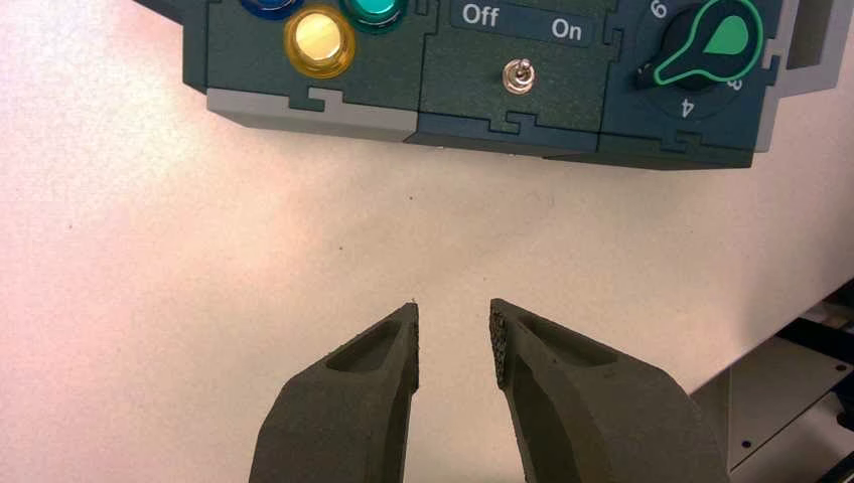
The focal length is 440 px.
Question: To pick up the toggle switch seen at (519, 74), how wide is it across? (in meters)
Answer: roughly 0.018 m

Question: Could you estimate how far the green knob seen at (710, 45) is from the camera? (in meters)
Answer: roughly 0.219 m

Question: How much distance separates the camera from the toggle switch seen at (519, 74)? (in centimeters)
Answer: roughly 22.5 cm

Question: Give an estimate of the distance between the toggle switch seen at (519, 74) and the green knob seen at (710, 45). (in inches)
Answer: roughly 3.8 in

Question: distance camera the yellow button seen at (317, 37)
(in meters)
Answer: roughly 0.200 m

